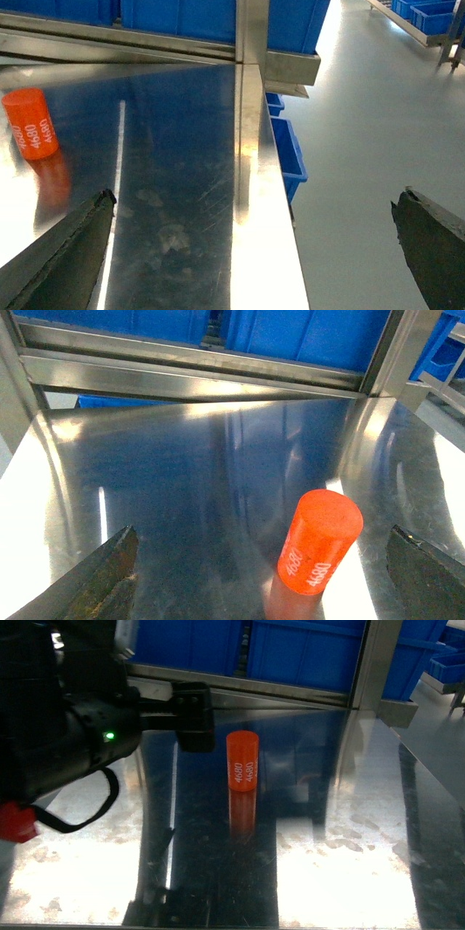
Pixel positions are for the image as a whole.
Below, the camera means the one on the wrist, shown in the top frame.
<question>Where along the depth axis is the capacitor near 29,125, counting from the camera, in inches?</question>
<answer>around 16.9in</answer>
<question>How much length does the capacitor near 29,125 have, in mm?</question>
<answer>around 93mm</answer>
